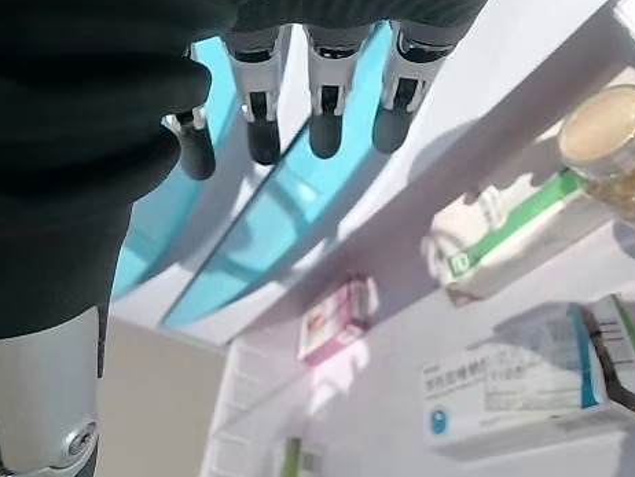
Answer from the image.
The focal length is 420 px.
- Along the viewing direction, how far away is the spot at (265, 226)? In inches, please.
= 12.8
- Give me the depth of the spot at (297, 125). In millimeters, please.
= 244
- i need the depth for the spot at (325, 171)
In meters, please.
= 0.271
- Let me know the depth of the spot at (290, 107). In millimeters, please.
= 235
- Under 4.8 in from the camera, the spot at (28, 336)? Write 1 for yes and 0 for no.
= 1
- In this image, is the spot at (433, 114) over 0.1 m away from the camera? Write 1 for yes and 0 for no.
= 1
